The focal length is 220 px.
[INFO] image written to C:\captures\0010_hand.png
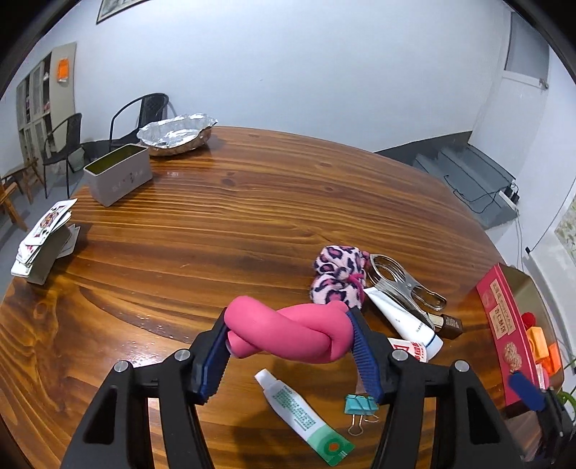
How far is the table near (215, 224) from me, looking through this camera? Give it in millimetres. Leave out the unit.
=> 264
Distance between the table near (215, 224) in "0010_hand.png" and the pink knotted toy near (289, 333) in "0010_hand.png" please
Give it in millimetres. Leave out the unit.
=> 213
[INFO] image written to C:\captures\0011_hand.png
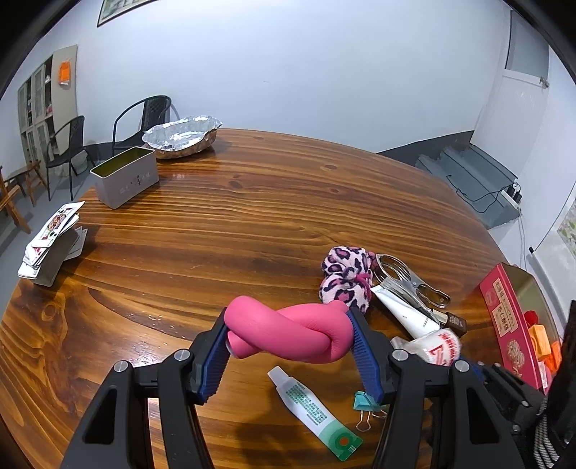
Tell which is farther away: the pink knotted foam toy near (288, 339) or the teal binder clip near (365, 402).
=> teal binder clip
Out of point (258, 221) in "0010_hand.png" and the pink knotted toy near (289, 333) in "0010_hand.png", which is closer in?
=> pink knotted toy near (289, 333) in "0010_hand.png"
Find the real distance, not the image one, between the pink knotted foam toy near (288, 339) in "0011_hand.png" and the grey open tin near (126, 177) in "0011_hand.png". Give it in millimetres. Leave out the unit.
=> 342
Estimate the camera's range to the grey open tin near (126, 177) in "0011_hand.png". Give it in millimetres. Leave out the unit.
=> 257
